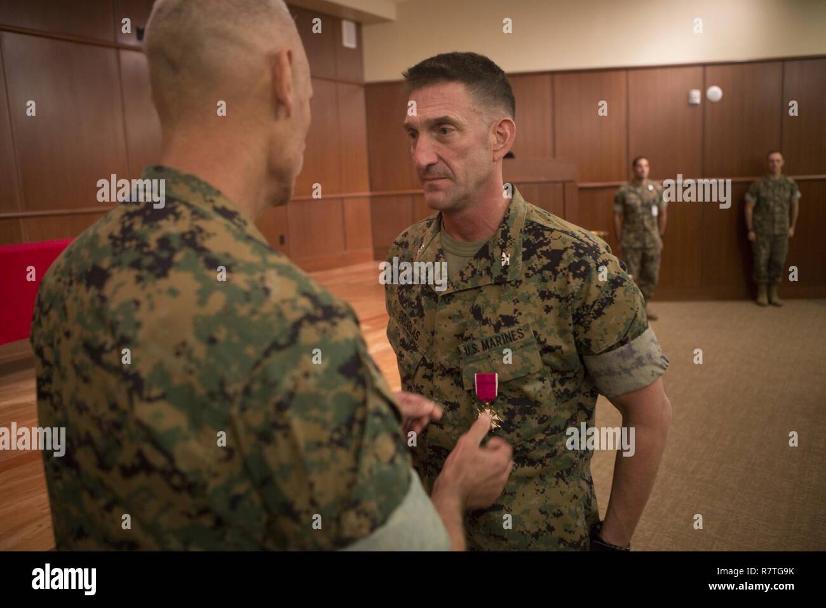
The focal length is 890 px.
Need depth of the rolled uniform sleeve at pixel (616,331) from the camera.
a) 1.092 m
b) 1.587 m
b
